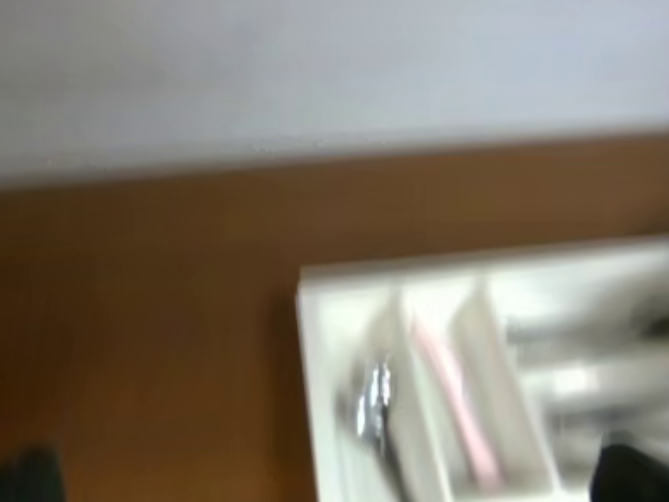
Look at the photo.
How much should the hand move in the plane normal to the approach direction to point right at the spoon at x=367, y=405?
It's 3.0 centimetres to the right and 24.6 centimetres down in the gripper's frame.

